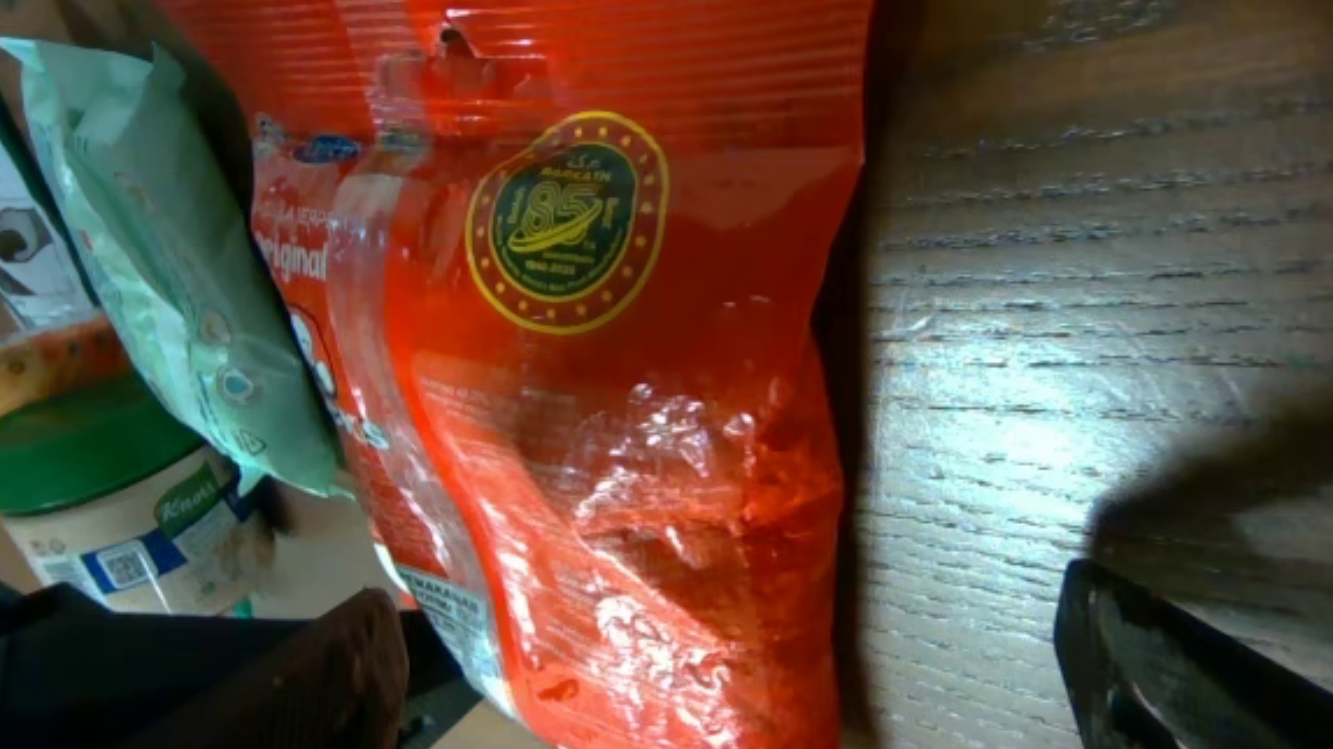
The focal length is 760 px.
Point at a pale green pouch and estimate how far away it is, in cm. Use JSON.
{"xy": [147, 203], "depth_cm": 18.0}
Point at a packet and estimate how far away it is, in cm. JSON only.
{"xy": [592, 157], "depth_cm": 9.7}
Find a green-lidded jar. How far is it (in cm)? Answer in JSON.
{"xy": [105, 484], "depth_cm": 24.2}
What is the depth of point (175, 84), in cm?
17.5
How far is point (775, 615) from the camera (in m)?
0.109
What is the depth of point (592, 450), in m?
0.101
